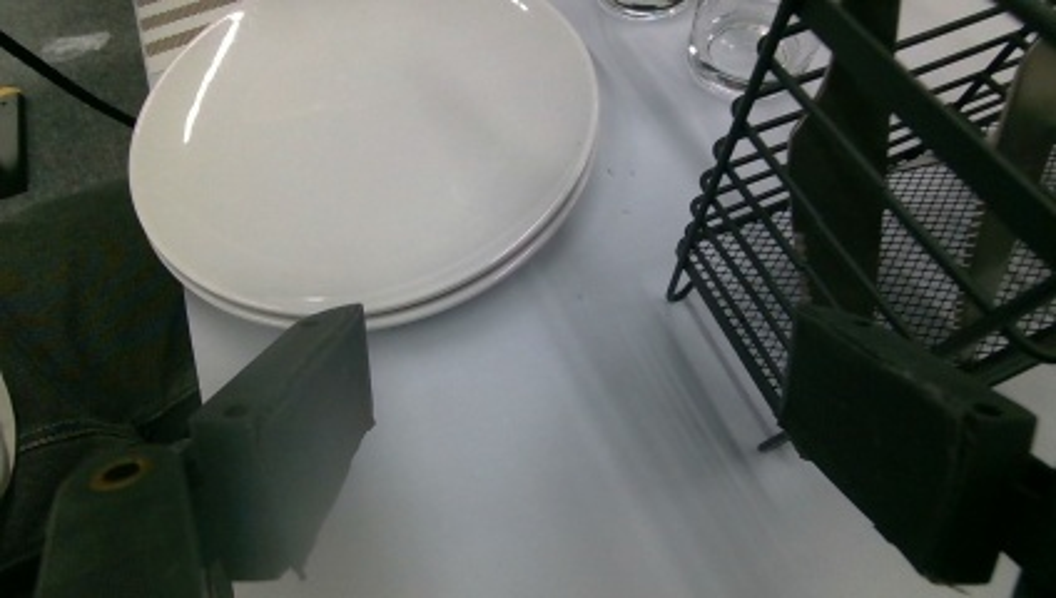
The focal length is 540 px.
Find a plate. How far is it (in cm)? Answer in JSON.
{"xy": [364, 135], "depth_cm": 24.8}
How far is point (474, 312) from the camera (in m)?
0.214
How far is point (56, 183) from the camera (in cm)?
113.5
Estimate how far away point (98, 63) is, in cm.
128.3
